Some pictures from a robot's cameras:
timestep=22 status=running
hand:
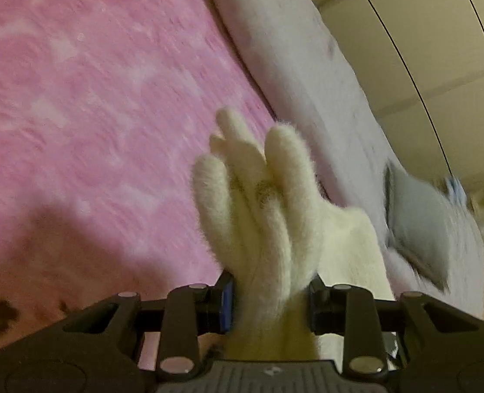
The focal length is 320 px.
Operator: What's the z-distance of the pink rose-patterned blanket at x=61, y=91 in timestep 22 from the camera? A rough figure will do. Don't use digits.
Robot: three hundred ninety-one millimetres
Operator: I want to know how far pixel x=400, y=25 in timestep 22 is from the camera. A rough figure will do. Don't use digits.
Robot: one thousand five hundred seventy-six millimetres
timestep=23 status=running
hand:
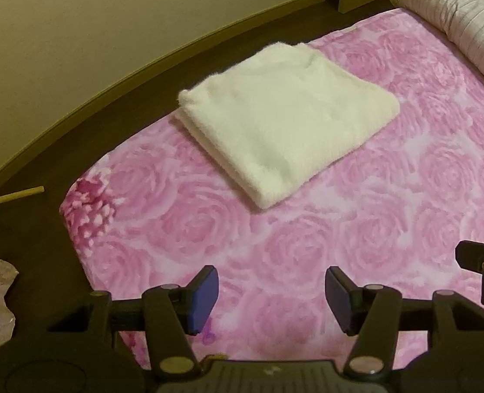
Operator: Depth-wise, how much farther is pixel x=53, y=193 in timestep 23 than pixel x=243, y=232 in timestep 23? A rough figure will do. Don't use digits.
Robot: six hundred seventy-eight millimetres
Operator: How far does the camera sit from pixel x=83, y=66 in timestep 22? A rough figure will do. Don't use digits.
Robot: four hundred twenty-six millimetres
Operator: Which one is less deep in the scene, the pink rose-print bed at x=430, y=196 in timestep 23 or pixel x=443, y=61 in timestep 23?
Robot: the pink rose-print bed at x=430, y=196 in timestep 23
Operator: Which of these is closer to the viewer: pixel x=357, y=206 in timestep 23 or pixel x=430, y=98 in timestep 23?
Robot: pixel x=357, y=206 in timestep 23
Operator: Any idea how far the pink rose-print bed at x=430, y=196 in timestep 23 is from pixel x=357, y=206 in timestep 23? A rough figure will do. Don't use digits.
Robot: one hundred forty millimetres
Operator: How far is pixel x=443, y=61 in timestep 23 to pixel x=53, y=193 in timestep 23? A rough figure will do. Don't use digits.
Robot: one thousand three hundred seventy-seven millimetres
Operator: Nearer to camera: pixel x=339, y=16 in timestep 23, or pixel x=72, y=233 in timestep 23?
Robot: pixel x=72, y=233 in timestep 23
